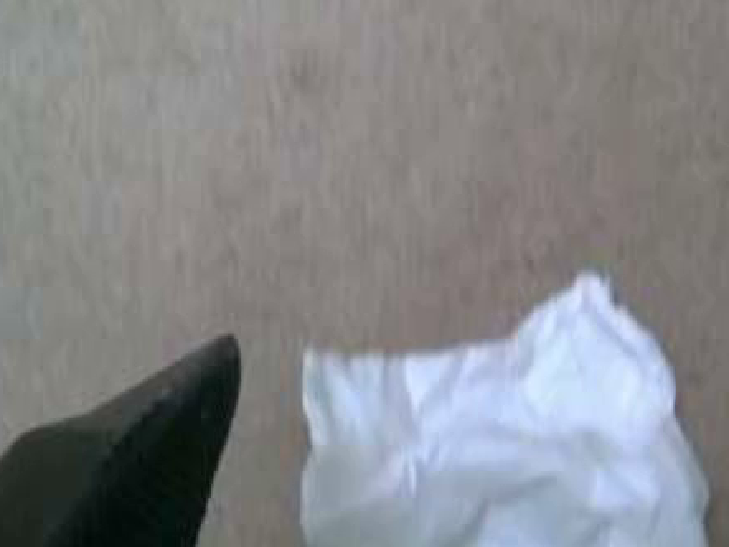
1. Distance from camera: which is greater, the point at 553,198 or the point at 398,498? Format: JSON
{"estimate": "point at 553,198"}
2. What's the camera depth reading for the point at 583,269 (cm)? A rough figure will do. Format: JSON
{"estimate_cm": 18}
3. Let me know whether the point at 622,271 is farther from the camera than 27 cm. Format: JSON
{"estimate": false}
